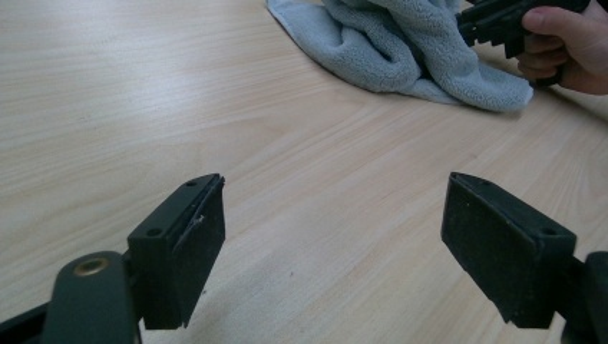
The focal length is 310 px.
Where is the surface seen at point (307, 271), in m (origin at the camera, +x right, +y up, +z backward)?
(0.002, -0.050, -0.156)

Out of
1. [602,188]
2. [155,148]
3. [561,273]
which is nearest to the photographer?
[561,273]

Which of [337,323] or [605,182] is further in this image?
[605,182]

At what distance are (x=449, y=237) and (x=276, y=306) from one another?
84 mm

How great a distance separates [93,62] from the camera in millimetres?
216

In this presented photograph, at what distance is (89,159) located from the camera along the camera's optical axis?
16.7cm

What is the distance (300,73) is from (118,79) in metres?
0.139

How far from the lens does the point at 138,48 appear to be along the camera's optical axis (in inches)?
9.38

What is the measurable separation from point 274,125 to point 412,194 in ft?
0.344

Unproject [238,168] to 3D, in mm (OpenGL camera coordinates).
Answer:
(-39, 2, -187)

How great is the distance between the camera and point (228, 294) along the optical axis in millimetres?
140

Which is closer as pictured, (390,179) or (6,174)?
(6,174)

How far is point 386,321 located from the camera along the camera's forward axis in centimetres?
14.9

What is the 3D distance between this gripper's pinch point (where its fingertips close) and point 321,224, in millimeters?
66

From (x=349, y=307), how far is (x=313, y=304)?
18mm

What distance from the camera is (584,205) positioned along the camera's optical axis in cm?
24.4

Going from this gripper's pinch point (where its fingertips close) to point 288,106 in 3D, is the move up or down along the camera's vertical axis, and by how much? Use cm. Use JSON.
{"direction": "up", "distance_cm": 5.7}

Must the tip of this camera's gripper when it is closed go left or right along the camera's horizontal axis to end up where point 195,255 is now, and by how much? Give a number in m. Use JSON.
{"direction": "left", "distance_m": 0.036}

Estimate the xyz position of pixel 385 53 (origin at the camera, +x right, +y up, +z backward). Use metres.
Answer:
(0.074, 0.108, -0.283)

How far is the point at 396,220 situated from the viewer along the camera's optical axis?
191mm

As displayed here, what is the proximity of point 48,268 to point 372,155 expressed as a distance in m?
0.190

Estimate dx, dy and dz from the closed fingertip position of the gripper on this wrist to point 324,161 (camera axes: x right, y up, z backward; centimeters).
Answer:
(0.4, 1.5, -9.5)

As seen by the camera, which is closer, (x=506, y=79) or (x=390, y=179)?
(x=390, y=179)

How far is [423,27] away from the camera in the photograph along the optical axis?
272 mm

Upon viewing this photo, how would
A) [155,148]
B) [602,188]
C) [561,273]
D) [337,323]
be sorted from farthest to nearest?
[602,188] → [155,148] → [337,323] → [561,273]

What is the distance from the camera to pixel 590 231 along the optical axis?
22.6 cm

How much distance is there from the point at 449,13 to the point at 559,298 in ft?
0.888
